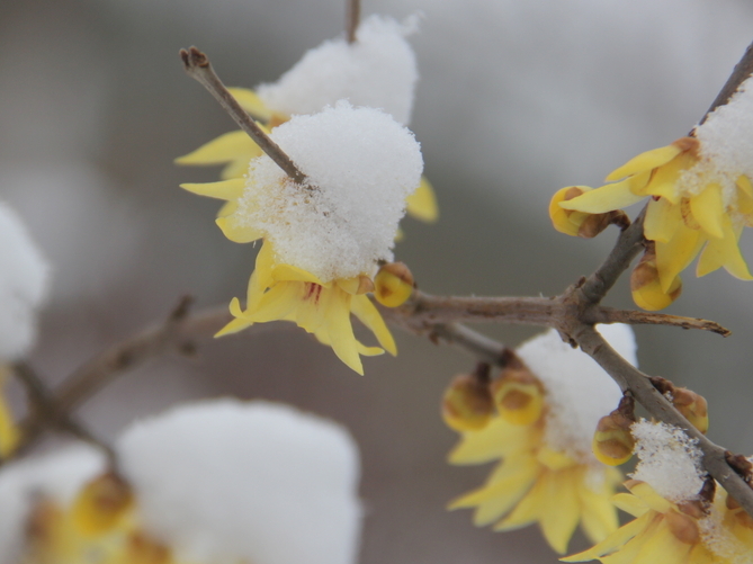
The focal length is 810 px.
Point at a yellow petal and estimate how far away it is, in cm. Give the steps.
Pixel: (222, 150)
Edges: (173, 161), (254, 143)
Span in the image = sqrt((254 - 173)**2 + (161 - 143)**2) = 83 px
Physical span ~ 1.1 cm
Distance from the camera = focal length * physical span / span in the image = 810 * 1.1 / 83 = 10.7 cm
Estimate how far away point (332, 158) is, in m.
0.086
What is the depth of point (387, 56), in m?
0.104
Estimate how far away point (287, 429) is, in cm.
14.8
